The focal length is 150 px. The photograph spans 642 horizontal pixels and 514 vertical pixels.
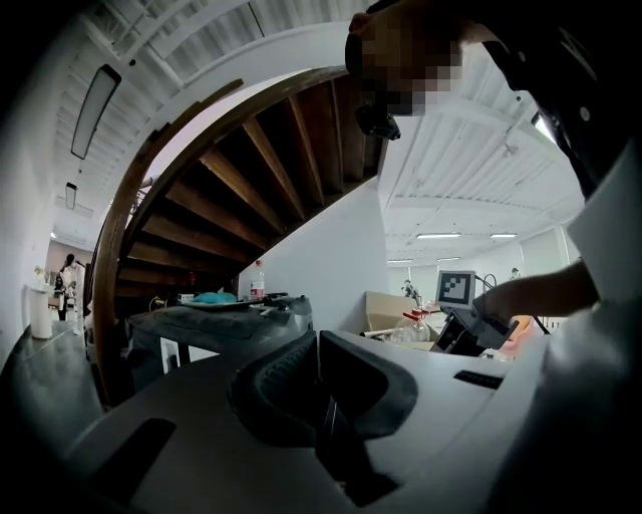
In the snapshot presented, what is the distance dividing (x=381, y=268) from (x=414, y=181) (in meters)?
1.390

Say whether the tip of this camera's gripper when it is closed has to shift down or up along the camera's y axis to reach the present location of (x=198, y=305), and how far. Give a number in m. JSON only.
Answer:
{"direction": "down", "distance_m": 0.130}

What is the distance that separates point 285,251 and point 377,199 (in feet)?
4.100

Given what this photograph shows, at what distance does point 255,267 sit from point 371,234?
1319mm

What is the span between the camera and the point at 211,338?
320 mm

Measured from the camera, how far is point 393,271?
5058 mm

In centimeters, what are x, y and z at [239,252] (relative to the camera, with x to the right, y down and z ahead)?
(-83.1, -5.8, 151.9)

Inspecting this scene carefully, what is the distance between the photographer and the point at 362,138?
1.049 m

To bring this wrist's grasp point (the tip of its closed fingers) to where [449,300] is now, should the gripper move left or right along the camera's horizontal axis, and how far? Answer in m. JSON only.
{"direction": "right", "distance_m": 0.208}

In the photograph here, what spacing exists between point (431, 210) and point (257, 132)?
294.9 centimetres

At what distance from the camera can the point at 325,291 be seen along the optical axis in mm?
1558

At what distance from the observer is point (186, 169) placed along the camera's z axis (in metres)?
0.532

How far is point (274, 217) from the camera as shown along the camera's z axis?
1.395 m

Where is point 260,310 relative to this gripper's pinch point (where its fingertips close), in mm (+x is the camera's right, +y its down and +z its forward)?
(-233, 157, 455)

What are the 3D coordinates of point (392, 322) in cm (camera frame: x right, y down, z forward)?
(68.8, 59.1, 123.3)

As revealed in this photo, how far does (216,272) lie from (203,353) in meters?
1.384

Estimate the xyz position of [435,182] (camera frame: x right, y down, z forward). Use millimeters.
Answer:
(1720, -1097, 1730)

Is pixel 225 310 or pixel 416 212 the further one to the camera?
pixel 416 212

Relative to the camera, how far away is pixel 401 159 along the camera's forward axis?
1.210 meters

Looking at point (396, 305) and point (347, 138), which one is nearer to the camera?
point (347, 138)

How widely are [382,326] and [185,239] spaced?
1729 mm

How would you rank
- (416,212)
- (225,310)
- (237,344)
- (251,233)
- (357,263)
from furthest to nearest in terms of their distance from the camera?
1. (416,212)
2. (357,263)
3. (251,233)
4. (225,310)
5. (237,344)

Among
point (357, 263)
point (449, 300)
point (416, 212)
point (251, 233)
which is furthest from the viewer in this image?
point (416, 212)

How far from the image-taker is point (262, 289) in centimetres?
68.0

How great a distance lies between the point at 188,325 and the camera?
332 mm

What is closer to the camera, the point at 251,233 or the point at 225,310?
the point at 225,310

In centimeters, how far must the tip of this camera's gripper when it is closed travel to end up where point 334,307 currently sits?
149.6
